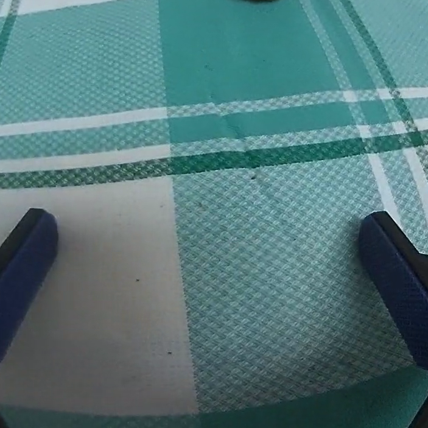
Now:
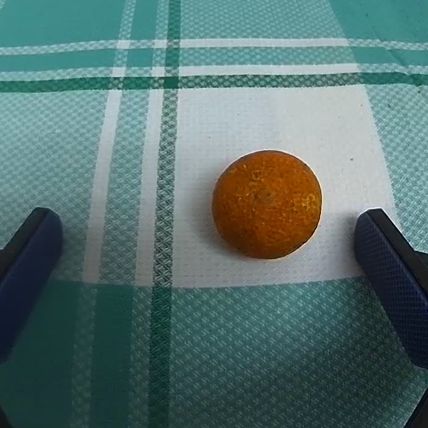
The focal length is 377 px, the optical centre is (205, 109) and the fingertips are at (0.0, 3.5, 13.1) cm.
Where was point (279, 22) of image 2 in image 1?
[90, 93]
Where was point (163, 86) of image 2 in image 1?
out of view
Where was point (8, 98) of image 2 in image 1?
out of view
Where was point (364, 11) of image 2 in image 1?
[205, 61]
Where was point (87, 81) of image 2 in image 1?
out of view
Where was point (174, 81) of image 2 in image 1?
out of view
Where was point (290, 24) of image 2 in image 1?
[101, 94]
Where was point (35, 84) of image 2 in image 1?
out of view
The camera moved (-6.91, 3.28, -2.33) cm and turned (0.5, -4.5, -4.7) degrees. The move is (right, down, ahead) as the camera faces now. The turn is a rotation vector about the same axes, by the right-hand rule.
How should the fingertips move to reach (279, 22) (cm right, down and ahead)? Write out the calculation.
Same point in image 1: (90, 93)
Lens distortion: small
Without the rotation = (90, 93) rotated by (-0.5, 4.5, 4.7) degrees = (123, 89)
Parallax in x = 123 - 279 = -156 px
Pixels from centre = 123 - 205 = -82 px
Depth = (focal length * move right - pixels from centre * move ahead) / parallax = (377 * (-6.91) - (-82) * (-2.33)) / (-156) = (-2605.07 - 191.06) / (-156) = -2796.13 / (-156) = 17.9 cm
Right of the camera ≈ 3.7 cm
Down from the camera ≈ -4.3 cm
From the fingertips = (right, down, depth) - fingertips = (3.7, -4.3, 17.9) - (0.0, 3.5, 13.1) = (3.7, -7.8, 4.8) cm
Would closing now pinch that exact spot? no
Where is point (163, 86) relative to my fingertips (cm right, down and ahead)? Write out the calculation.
Same point in image 1: out of view, so can't triangulate
Depth ≈ 14.9 cm
Right of the camera = (x - centre x) * depth / focal length = (163 - 205) * 14.9 / 377 = -1.7 cm
Down from the camera = (y - centre y) * depth / focal length = (86 - 109) * 14.9 / 377 = -0.9 cm
From the fingertips = (right, down, depth) - fingertips = (-1.7, -0.9, 14.9) - (0.0, 3.5, 13.1) = (-1.7, -4.4, 1.8) cm
Would closing now pinch that exact spot? no
